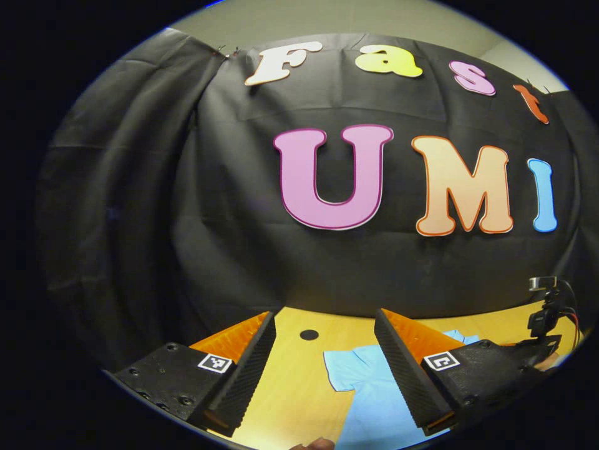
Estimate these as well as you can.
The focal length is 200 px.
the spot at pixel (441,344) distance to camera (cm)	7.0
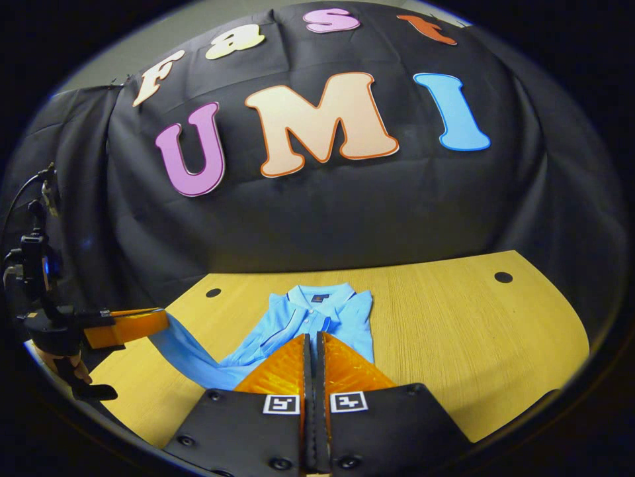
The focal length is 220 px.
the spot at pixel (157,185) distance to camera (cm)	52.0
